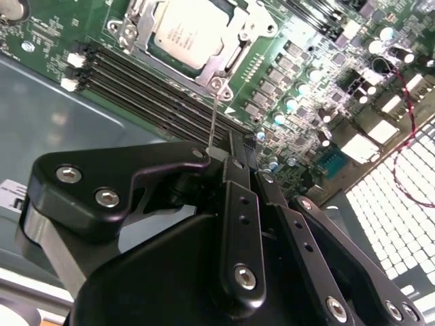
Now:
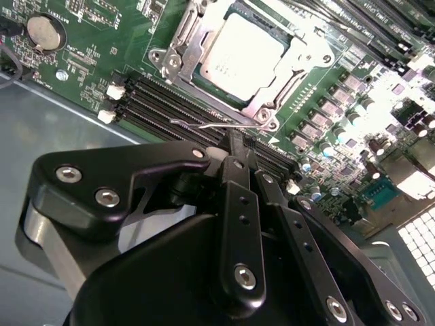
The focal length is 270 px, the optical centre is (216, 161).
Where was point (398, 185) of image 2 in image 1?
[342, 149]
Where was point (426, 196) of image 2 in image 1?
[369, 160]
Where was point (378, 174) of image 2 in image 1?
[327, 142]
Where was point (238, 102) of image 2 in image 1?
[192, 71]
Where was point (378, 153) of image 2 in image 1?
[325, 120]
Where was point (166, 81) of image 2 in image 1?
[124, 51]
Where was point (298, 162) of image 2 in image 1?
[254, 132]
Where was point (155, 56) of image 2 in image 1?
[114, 27]
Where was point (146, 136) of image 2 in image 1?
[109, 106]
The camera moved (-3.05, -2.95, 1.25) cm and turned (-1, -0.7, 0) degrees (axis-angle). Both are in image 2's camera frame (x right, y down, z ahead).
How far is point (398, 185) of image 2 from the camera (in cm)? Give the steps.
Match in image 1: (342, 149)
Lens distortion: small
With the camera's turn undone = (342, 149) rotated by (1, 0.7, 0) degrees = (346, 144)
Disparity in x = 346 − 398 = -52 px
Pixels from centre = 346 − 216 = 130 px
Depth = (focal length × move right − pixels from centre × move ahead) ÷ disparity = (270 × (-3.05) − 130 × 1.25) ÷ (-52) = (-823.5 − 162.5) ÷ (-52) = -986 ÷ (-52) = 19.0 cm
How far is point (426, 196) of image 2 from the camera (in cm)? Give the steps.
Match in image 1: (369, 160)
Lens distortion: small
With the camera's turn undone = (369, 160) rotated by (1, 0.7, 0) degrees = (373, 155)
Disparity in x = 373 − 426 = -53 px
Pixels from centre = 373 − 216 = 157 px
Depth = (focal length × move right − pixels from centre × move ahead) ÷ disparity = (270 × (-3.05) − 157 × 1.25) ÷ (-53) = (-823.5 − 196.25) ÷ (-53) = -1019.75 ÷ (-53) = 19.2 cm
